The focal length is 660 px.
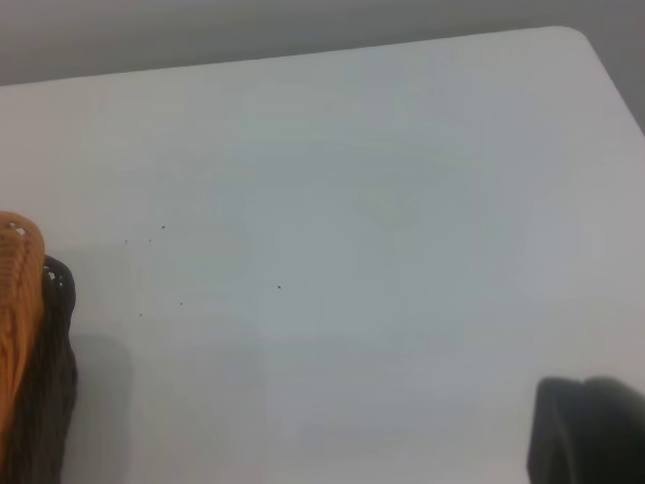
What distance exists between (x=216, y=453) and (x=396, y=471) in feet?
0.34

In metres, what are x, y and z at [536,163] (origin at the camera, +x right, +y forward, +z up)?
(0.171, 0.532, 0.063)

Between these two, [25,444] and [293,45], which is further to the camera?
[293,45]

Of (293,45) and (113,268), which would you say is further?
(293,45)

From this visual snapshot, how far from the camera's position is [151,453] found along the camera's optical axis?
394 mm

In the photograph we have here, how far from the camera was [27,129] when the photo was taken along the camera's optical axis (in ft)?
1.94

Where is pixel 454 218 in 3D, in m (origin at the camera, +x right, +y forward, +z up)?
(0.099, 0.500, 0.018)

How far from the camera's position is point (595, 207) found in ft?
1.64

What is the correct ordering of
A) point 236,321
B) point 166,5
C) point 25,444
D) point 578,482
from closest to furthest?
point 578,482
point 25,444
point 236,321
point 166,5

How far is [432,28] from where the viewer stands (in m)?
0.71

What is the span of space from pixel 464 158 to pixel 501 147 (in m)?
0.03

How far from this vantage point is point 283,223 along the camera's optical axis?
506mm

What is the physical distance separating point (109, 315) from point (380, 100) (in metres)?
0.30

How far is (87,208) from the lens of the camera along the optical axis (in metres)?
0.53

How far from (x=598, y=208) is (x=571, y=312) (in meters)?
0.10

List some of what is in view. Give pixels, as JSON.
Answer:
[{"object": "brown basket", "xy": [2, 327]}]

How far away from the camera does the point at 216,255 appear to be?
489mm

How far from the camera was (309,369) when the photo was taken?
0.42 metres
